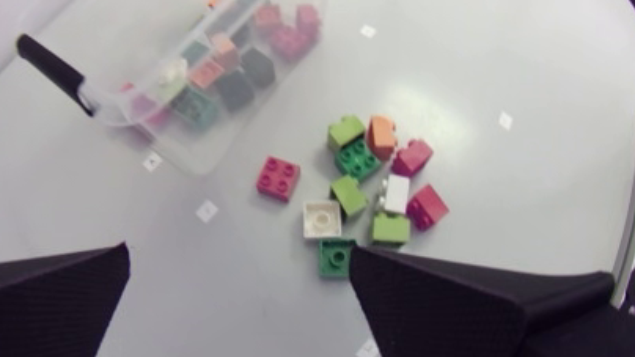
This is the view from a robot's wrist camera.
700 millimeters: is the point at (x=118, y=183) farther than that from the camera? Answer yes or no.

No

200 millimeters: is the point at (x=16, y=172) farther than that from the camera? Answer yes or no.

Yes

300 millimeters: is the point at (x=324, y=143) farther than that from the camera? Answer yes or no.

Yes

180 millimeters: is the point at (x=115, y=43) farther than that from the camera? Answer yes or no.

Yes

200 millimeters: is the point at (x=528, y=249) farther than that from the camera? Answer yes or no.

Yes

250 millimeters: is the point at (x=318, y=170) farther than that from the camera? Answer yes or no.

Yes

